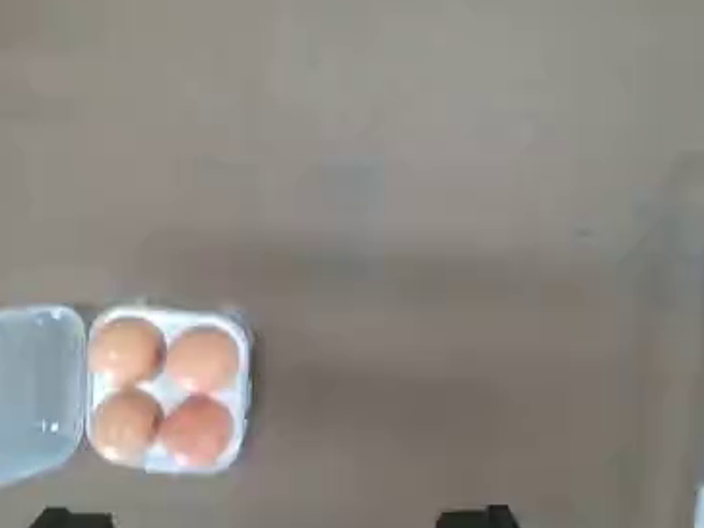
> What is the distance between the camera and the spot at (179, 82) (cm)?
48 cm
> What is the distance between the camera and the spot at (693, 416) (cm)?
49 cm
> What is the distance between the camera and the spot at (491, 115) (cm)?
47 cm
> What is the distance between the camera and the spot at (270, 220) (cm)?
49 cm
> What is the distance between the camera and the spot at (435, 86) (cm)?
47 cm
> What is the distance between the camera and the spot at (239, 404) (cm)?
47 cm
